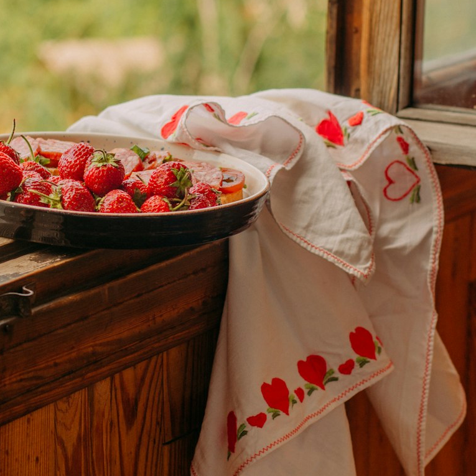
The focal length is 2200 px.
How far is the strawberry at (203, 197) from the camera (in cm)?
179.3
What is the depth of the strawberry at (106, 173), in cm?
179.9
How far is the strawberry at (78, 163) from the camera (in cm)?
183.1
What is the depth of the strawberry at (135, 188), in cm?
180.3
